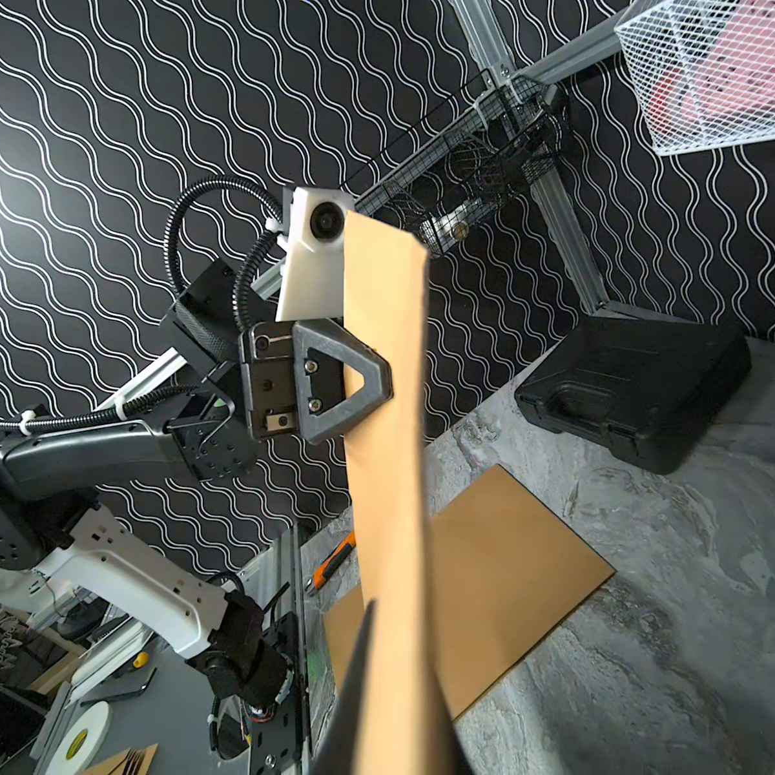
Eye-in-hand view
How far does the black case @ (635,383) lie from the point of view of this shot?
Around 54.3 cm.
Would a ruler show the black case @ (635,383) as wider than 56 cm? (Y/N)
N.
